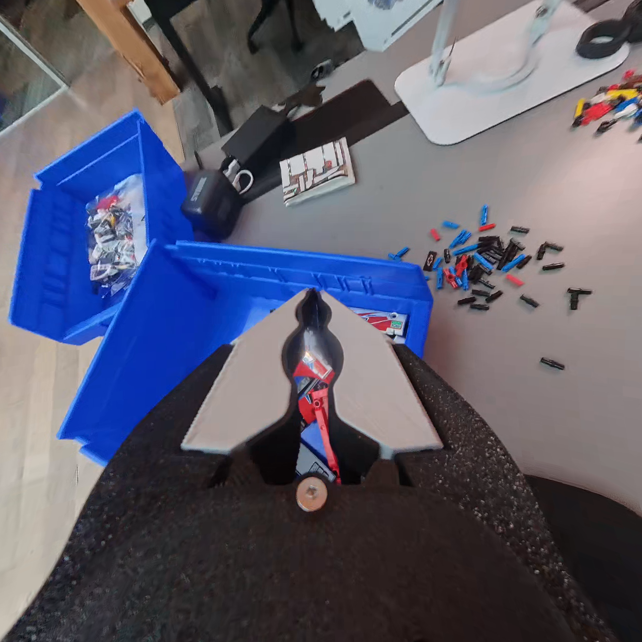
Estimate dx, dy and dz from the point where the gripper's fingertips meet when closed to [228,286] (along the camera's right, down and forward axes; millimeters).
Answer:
(-119, -30, 192)

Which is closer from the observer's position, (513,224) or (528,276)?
(528,276)

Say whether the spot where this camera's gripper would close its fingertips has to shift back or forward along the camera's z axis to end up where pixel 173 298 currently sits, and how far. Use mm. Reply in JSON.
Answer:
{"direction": "forward", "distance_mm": 168}

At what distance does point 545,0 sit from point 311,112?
0.31 m

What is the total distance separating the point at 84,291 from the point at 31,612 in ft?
1.67

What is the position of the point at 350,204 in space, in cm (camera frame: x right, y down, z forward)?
(4.0, -15.5, 35.8)

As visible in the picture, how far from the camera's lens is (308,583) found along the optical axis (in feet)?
0.14

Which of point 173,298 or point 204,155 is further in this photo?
point 204,155

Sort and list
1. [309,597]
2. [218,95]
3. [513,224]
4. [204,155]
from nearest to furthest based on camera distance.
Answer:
[309,597], [513,224], [204,155], [218,95]

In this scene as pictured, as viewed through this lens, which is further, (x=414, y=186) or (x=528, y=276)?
(x=414, y=186)

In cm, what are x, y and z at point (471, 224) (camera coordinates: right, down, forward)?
(16.8, -10.7, 30.0)

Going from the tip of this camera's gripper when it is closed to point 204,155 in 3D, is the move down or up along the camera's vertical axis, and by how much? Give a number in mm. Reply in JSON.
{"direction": "up", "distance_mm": 286}

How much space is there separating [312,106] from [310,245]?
0.27 meters

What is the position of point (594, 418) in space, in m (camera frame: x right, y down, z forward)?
(0.221, 0.079, 0.218)

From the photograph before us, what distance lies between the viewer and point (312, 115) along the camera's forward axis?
1.431ft

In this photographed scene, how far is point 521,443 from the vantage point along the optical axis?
8.96 inches

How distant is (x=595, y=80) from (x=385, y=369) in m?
0.47

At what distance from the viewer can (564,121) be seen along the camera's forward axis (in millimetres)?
305

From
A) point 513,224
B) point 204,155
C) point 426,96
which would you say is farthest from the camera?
point 204,155

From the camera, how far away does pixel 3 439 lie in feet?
4.67

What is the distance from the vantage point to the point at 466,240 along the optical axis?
0.29m

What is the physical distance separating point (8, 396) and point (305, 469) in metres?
2.17

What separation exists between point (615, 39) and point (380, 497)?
52.3 cm

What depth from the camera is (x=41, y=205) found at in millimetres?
420

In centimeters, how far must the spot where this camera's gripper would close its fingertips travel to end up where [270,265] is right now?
12.7

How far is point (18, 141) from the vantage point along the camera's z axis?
2.66 meters

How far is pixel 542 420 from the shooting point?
0.23m
